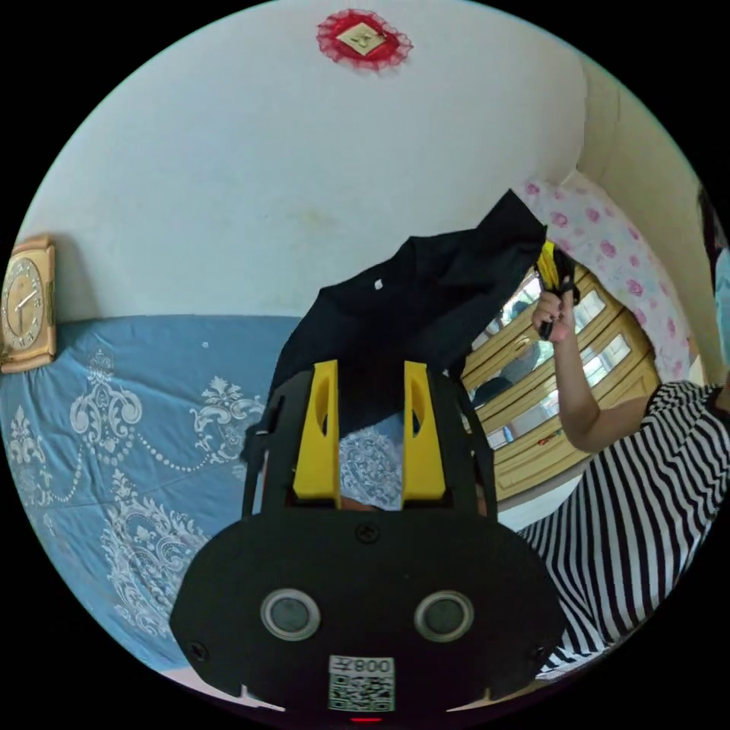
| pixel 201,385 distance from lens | 60.1 cm |
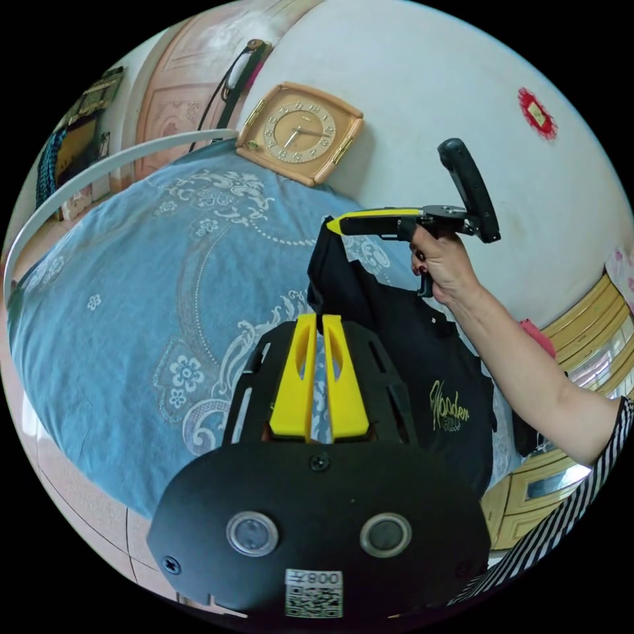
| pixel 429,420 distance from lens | 36.8 cm |
